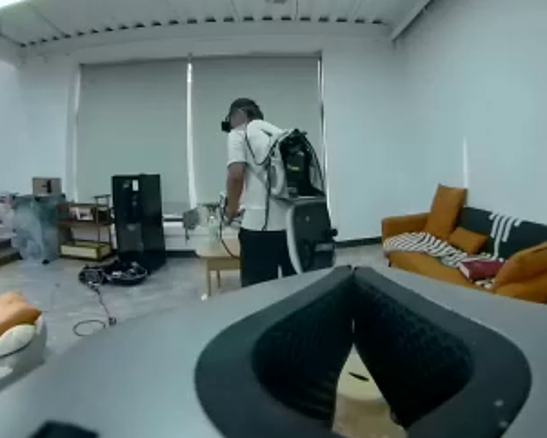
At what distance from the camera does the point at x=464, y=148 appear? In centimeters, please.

202.7 cm, roughly.

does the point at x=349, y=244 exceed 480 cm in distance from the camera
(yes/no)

No.

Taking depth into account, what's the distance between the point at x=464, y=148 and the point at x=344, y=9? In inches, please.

86.6 in

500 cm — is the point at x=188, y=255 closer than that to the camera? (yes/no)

Yes.

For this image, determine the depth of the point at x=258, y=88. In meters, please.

I'd say 3.418 m.

